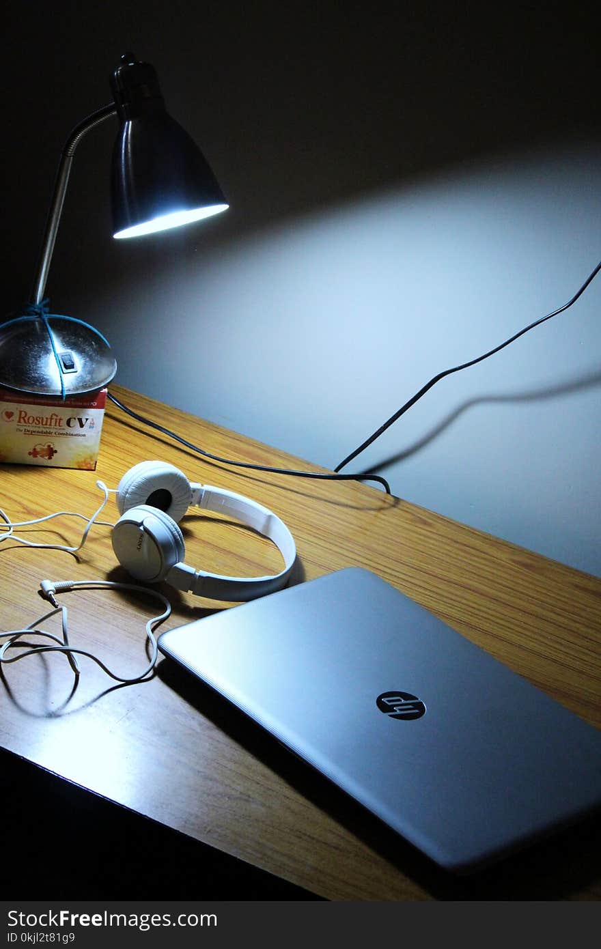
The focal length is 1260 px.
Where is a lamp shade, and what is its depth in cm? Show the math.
Location: (155, 160)
Edge pixels: (126, 53), (172, 226)
Span in the image = √((172 - 126)² + (226 - 53)²) = 179 px
Actual span ≈ 17.1 cm
Distance = focal length × actual span / span in the image = 1260 × 17.1 / 179 = 120.4 cm
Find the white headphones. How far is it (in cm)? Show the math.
Location: (165, 539)
Edge pixels: (118, 503), (289, 573)
Span in the image = √((289 - 118)² + (573 - 503)²) = 185 px
Actual span ≈ 17.4 cm
Distance = focal length × actual span / span in the image = 1260 × 17.4 / 185 = 118.5 cm
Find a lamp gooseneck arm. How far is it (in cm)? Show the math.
Location: (60, 196)
Edge pixels: (33, 300), (92, 112)
Span in the image = √((92 - 33)² + (300 - 112)²) = 197 px
Actual span ≈ 20.9 cm
Distance = focal length × actual span / span in the image = 1260 × 20.9 / 197 = 133.7 cm
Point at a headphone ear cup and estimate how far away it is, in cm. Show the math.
Location: (147, 543)
Edge pixels: (129, 510), (166, 575)
Span in the image = √((166 - 129)² + (575 - 510)²) = 75 px
Actual span ≈ 7.0 cm
Distance = focal length × actual span / span in the image = 1260 × 7.0 / 75 = 117.6 cm
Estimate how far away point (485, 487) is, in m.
1.447
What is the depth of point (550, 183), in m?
1.312
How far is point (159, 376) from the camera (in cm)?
167.7
